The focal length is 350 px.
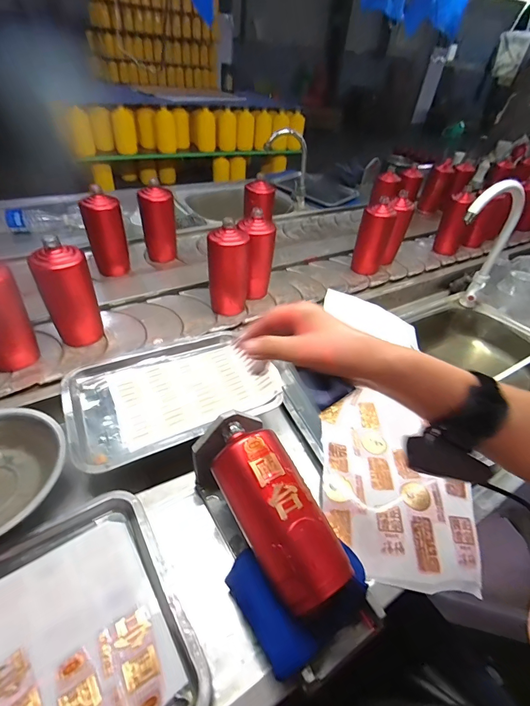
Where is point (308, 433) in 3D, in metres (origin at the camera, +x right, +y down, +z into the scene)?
(0.069, 0.128, 0.555)

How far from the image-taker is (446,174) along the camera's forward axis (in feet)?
4.36

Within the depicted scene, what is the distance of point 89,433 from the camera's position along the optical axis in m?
0.49

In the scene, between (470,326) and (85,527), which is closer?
(85,527)

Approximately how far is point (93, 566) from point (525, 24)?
198.7cm

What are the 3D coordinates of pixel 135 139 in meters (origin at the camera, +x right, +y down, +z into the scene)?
(-0.595, -0.984, 1.604)

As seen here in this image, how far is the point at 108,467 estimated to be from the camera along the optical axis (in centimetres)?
43.4

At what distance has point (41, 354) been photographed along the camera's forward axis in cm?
63.6

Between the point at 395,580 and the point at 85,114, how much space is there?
1.87 meters

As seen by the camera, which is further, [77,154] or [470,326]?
[77,154]

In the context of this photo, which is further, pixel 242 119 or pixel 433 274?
pixel 242 119

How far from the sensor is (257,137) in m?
1.86

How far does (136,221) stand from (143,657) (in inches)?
37.60

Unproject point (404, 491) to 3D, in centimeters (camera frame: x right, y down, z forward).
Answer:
(19.1, 19.0, 47.7)

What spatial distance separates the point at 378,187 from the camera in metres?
1.18

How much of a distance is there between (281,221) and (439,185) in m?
0.68

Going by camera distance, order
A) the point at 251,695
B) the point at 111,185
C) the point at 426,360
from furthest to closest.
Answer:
the point at 111,185, the point at 251,695, the point at 426,360

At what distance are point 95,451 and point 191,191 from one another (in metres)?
1.20

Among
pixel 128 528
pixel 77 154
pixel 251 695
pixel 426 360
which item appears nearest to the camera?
pixel 426 360

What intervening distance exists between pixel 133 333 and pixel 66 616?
1.542 feet

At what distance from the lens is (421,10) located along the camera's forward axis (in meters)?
1.15

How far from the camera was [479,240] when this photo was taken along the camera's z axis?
1157mm

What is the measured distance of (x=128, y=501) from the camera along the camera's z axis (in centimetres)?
44.4
